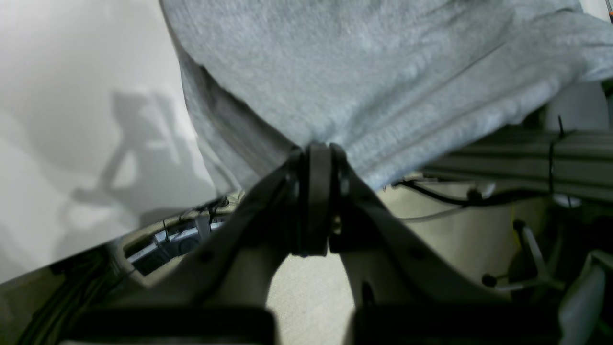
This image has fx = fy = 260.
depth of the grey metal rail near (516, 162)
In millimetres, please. 353 mm
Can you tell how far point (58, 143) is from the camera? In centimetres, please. 23.4 cm
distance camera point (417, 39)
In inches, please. 11.9 in
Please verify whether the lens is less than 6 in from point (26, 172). no
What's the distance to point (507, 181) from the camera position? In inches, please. 14.6 in
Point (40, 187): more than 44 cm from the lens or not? no
